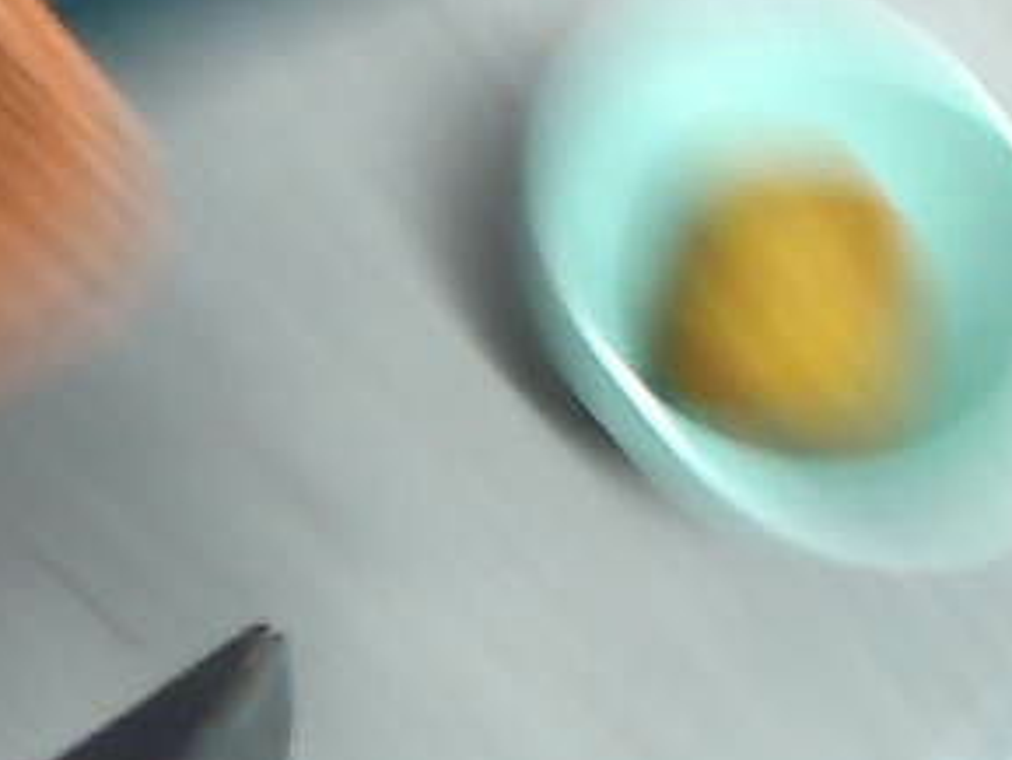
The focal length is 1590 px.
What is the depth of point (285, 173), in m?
0.344
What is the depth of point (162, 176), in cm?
33.2
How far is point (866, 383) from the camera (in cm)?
34.0
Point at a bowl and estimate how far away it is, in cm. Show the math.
Location: (716, 68)
Endpoints: (634, 459), (991, 103)
Span in the image = √((991 − 634)² + (459 − 103)²) = 504 px
Physical span ≈ 11.3 cm
Distance = focal length × physical span ÷ span in the image = 1590 × 11.3 ÷ 504 = 35.6 cm
